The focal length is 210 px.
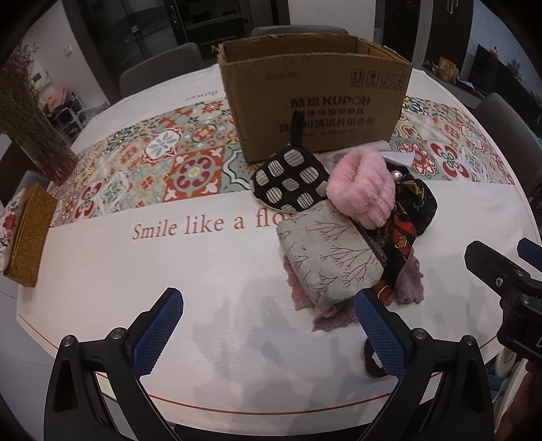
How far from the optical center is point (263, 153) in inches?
10.68

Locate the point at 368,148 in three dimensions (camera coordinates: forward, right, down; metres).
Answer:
(0.182, 0.101, -0.083)

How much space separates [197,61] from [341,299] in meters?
0.83

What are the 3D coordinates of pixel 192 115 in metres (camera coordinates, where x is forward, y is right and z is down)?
(0.385, -0.167, -0.253)

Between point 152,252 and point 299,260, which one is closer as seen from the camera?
point 299,260

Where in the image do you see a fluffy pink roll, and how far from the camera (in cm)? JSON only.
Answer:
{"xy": [362, 189], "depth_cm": 16.1}

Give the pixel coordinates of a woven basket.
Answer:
[28, 234]

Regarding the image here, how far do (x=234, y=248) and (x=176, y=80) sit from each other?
68.9cm

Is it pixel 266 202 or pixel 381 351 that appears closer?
pixel 381 351

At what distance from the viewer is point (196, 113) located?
1.266ft

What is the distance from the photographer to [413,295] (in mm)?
180

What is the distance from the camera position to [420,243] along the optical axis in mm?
212

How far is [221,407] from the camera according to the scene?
15.7 cm

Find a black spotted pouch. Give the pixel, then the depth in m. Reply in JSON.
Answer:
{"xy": [291, 183], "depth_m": 0.217}

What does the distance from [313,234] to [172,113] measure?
0.45 metres

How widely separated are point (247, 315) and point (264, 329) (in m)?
0.02

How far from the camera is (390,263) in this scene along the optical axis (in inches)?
6.83

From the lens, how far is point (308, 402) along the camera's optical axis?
0.15 meters

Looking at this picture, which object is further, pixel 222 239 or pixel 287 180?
pixel 222 239

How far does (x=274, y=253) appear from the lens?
22.9 cm
